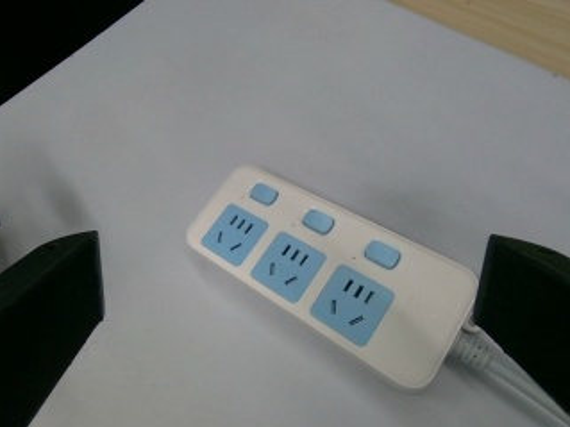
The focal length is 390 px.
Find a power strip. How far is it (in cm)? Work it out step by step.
Location: (370, 288)
Endpoints: (204, 207), (454, 339)
Span in pixels = √((454 − 204)² + (339 − 207)²) = 283 px
Real span ≈ 16.3 cm
Distance from the camera = focal length × real span / span in pixels = 390 × 16.3 / 283 = 22.5 cm
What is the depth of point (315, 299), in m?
0.214
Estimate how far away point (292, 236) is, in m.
0.235
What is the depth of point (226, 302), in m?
0.259
